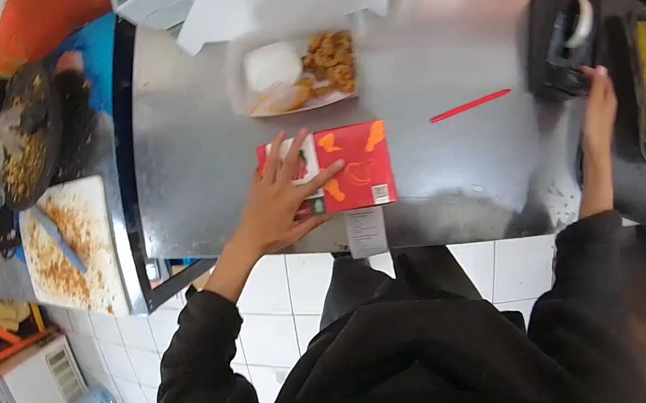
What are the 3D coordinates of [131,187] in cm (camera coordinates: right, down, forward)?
(-37.6, -2.8, 57.7)

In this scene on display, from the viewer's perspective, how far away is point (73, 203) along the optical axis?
0.594 m

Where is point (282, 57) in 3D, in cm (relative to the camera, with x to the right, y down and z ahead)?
(-6.3, -20.7, 45.0)

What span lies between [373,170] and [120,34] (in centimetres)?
60.6

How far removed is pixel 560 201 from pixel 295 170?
1.446 ft

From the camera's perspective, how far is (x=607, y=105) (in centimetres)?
29.7

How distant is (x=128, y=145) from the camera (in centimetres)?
56.4

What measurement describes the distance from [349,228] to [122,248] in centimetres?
46.8

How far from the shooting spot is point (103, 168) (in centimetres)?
58.6

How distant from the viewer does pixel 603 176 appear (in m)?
0.301

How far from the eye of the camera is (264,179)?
0.448 metres

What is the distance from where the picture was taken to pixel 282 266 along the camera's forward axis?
4.706 feet

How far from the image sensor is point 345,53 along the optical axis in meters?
0.452

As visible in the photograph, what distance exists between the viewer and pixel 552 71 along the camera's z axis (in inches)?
14.79

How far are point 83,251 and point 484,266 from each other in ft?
4.619

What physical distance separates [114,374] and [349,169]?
8.035ft

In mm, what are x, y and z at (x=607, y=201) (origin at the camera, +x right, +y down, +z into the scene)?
(350, -2, 303)
